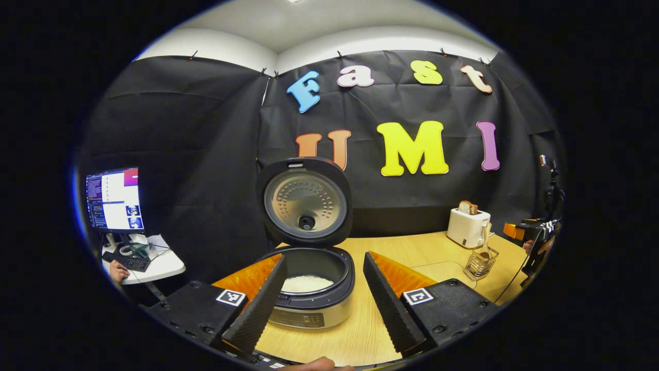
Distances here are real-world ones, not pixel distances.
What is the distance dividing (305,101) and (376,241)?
39.99 inches

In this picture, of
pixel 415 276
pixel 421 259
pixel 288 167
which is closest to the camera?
pixel 415 276

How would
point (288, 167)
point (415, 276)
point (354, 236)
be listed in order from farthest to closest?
1. point (354, 236)
2. point (288, 167)
3. point (415, 276)

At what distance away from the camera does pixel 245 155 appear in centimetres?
90.9

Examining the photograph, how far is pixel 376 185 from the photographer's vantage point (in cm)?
77.2

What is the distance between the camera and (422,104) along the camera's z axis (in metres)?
0.63

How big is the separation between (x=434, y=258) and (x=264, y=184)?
0.63 meters

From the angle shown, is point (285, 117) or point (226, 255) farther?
point (285, 117)

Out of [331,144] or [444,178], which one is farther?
[331,144]

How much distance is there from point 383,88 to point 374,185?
0.61 metres

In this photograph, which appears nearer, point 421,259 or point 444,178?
point 421,259

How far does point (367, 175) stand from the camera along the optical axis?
785mm

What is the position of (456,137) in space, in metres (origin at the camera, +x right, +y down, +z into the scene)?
(0.618, -0.275, 0.572)

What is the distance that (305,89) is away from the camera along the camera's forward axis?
897mm

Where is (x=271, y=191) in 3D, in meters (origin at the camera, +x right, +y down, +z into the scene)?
(-0.132, 0.010, 0.360)

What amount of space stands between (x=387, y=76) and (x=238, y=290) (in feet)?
3.54

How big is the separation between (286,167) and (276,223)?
16.9 cm

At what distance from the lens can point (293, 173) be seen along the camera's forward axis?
33.4 centimetres

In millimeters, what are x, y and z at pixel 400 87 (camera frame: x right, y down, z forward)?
(390, -616, 663)

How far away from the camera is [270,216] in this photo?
1.257ft

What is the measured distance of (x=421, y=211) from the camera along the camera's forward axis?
701 mm

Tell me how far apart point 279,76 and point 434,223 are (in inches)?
60.18

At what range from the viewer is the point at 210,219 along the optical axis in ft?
2.37
